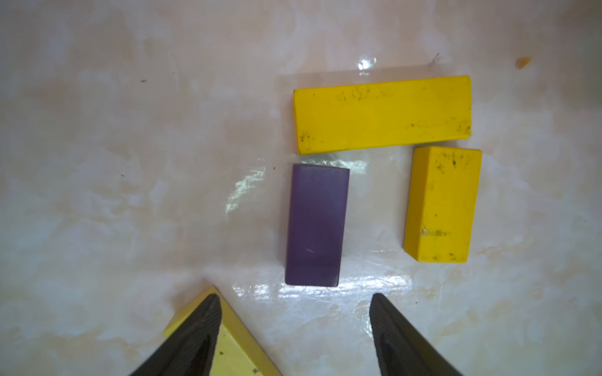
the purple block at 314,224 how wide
Approximately 2.9 cm.
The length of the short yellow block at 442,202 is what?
Roughly 5.9 cm.
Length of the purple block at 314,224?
Around 6.0 cm, longest side.
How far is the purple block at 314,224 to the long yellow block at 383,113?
6.2 cm
